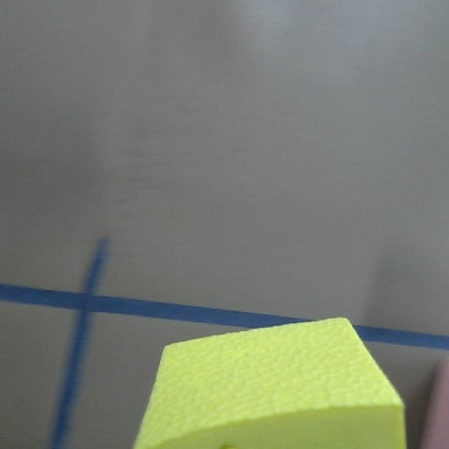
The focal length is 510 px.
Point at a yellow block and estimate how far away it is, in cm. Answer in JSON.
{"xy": [294, 385], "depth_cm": 11.1}
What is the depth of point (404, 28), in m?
0.367
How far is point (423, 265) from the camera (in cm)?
35.1
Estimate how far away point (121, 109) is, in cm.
31.3
